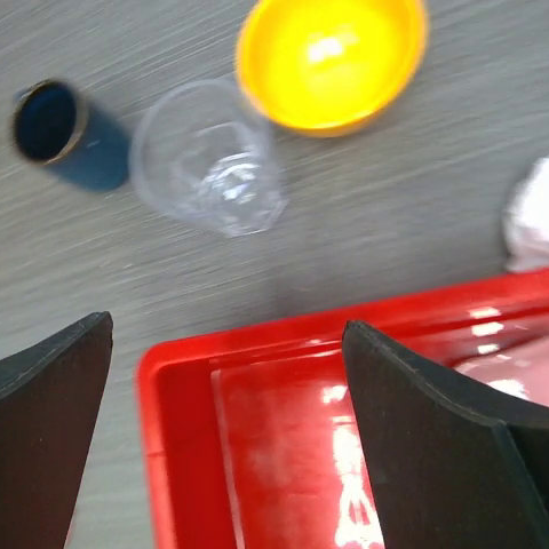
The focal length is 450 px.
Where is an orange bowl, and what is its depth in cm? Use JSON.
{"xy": [321, 63], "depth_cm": 31.0}
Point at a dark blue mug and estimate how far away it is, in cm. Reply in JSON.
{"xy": [53, 130], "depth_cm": 34.4}
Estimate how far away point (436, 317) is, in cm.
21.2
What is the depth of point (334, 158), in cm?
31.8
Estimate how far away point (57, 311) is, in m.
0.376
